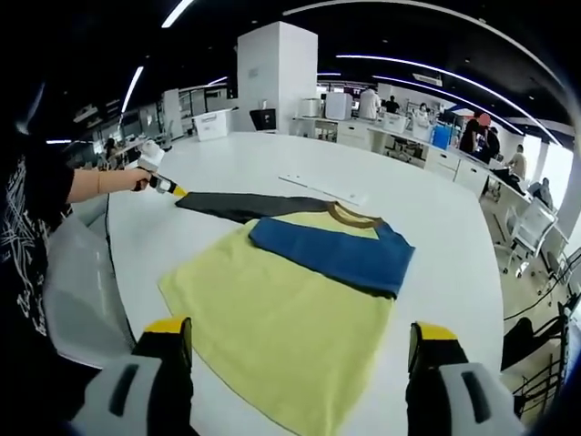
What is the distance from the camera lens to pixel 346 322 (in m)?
0.23

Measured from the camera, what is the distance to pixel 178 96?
473.1 cm

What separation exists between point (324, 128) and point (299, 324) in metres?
3.60

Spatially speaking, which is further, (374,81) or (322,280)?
(374,81)

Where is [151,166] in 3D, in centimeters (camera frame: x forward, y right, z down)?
(39.0, -36.0, -14.2)

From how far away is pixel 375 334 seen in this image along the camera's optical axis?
208mm

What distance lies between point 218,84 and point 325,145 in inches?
263.72

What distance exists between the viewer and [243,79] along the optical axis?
2.51 m

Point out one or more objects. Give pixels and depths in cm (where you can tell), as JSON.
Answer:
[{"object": "blue sleeve", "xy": [331, 249], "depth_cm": 34.5}, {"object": "thin white strip", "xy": [322, 187], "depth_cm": 56.9}, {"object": "brown collar", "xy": [350, 215], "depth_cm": 44.4}, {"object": "black sleeve", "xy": [240, 204], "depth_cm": 49.3}, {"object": "white table", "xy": [436, 227], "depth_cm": 40.7}, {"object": "white pillar", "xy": [277, 67]}]

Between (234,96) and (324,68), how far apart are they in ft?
16.19

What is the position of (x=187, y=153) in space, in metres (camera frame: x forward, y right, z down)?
(1.071, -0.672, -0.431)

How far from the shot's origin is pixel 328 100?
2.12 metres

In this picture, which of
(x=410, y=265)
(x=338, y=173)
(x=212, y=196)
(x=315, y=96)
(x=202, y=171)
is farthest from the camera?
(x=315, y=96)

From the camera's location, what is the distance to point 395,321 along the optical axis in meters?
0.22

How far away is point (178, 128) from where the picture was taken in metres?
5.06

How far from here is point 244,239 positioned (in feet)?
1.24

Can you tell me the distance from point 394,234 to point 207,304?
15.57 inches

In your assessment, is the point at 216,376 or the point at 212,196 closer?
the point at 216,376
